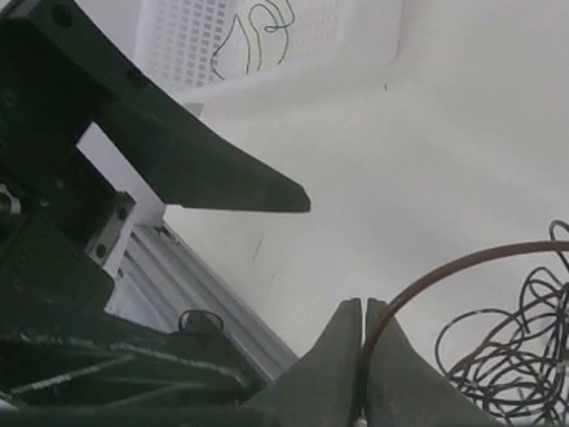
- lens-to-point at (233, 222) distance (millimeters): 712
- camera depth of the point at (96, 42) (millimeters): 234
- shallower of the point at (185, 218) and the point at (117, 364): point at (117, 364)
